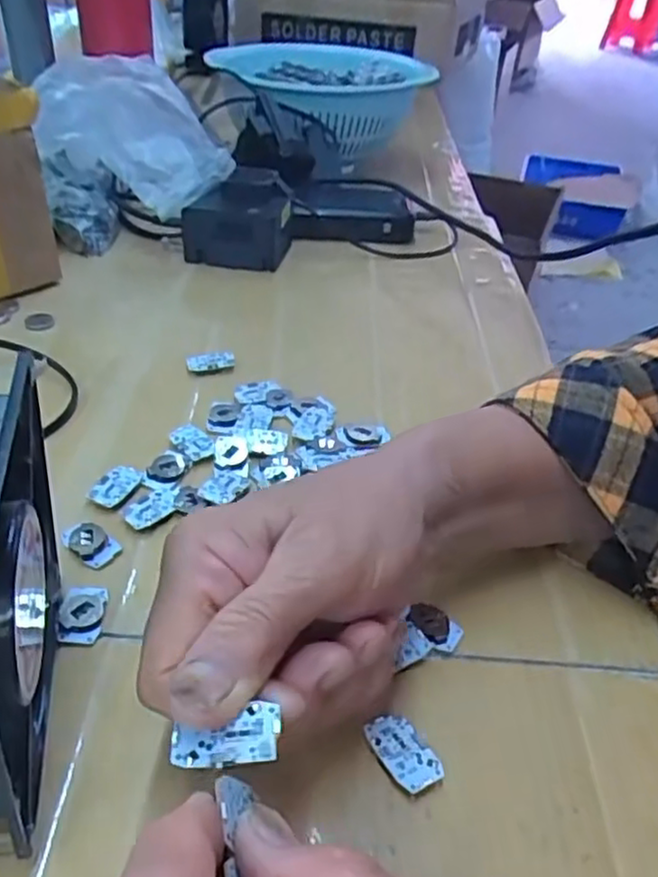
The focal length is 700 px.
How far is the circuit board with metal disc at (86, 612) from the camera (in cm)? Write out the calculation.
Edges: (82, 586), (82, 646)
True span ≈ 2.5 cm
Span in the image = 646 − 586 = 60 px
Distance from the camera = focal length × true span ÷ span in the image = 700 × 2.5 ÷ 60 = 29.2 cm
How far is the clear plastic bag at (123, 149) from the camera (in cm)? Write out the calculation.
Edges: (37, 154), (231, 155)
True span ≈ 15.6 cm
Span in the image = √((231 − 37)² + (155 − 154)²) = 194 px
Distance from the camera = focal length × true span ÷ span in the image = 700 × 15.6 ÷ 194 = 56.3 cm
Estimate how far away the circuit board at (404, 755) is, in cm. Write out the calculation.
Edges: (375, 718), (430, 788)
True span ≈ 3.2 cm
Span in the image = √((430 − 375)² + (788 − 718)²) = 89 px
Distance from the camera = focal length × true span ÷ span in the image = 700 × 3.2 ÷ 89 = 25.2 cm
